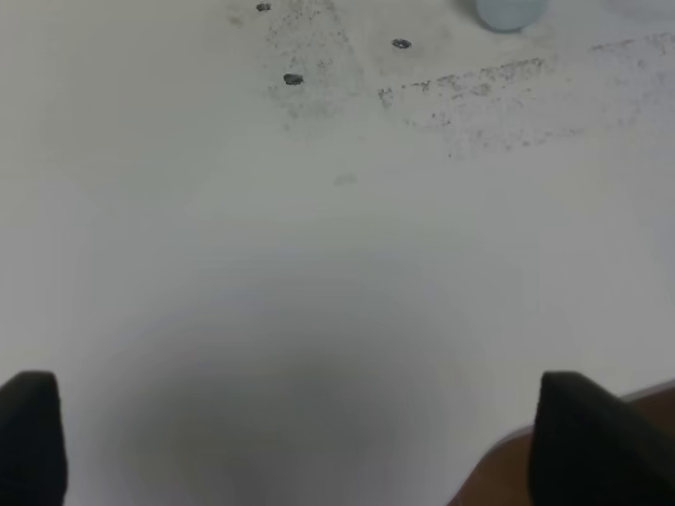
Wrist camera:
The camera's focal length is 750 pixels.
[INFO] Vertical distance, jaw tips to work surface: 8 in
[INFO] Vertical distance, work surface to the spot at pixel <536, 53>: 0 in
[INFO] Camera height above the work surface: 13 in
